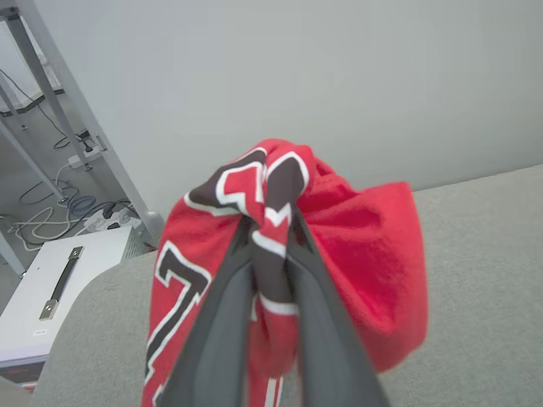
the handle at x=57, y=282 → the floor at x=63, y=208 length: 67.5 centimeters.
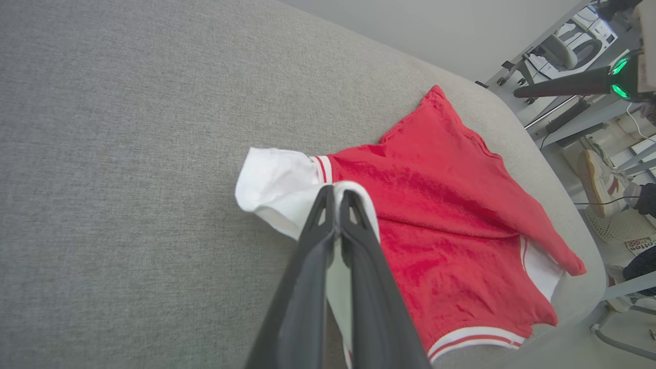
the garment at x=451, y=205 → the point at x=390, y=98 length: 15.8 centimeters.
